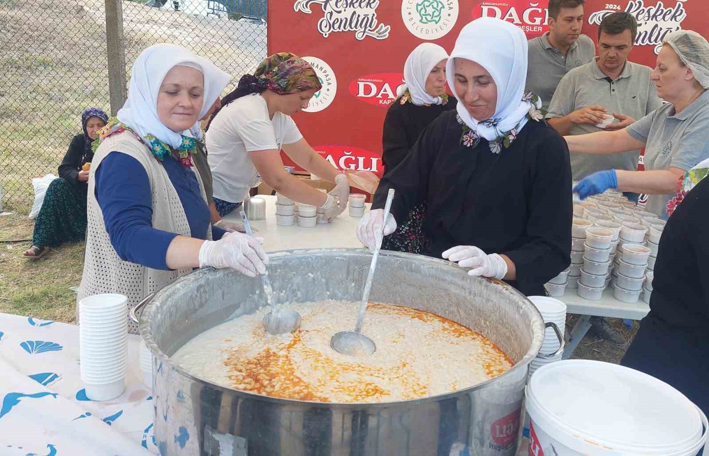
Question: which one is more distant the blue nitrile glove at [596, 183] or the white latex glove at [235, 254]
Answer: the blue nitrile glove

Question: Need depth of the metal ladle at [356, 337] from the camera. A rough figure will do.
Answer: 1.9 metres

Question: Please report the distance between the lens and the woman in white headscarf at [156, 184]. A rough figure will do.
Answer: 2.2 metres

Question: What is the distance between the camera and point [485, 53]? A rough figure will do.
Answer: 2.2 metres

